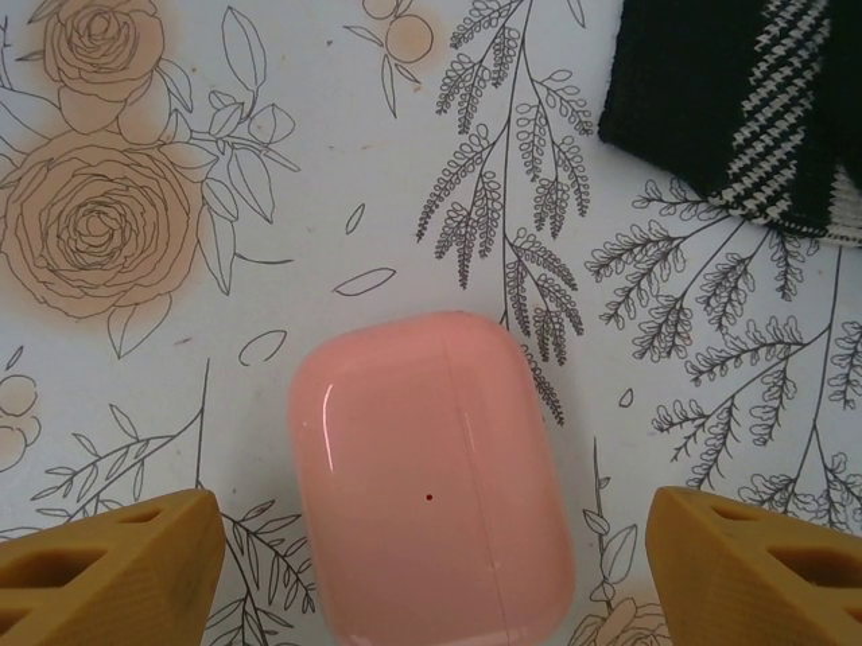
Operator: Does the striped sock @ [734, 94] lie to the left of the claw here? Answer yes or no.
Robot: no
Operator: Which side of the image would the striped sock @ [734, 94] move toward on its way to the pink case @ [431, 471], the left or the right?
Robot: left
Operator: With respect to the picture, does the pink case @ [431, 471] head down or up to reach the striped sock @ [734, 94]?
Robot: up
